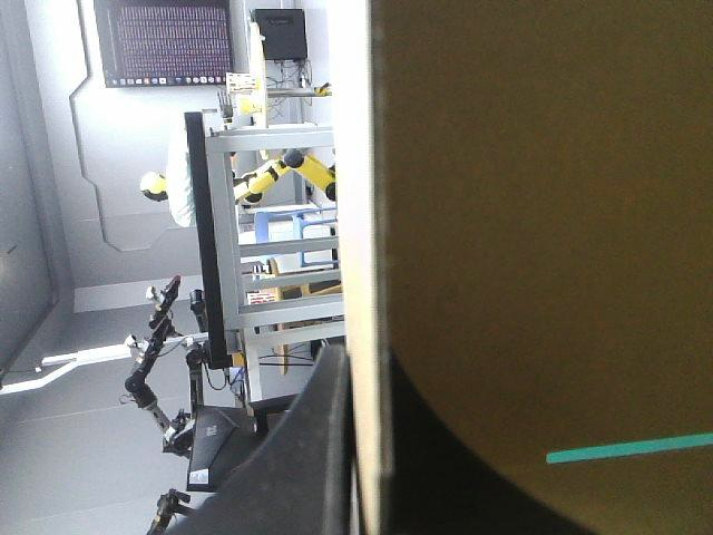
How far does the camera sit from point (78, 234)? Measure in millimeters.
Approx. 4457 mm
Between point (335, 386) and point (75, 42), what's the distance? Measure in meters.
Approx. 4.786 m
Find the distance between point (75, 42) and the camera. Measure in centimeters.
Approx. 414.9 cm
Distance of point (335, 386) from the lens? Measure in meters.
Approx. 0.096 m
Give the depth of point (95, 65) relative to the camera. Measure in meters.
Approx. 4.233 m
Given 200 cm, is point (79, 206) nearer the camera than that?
No
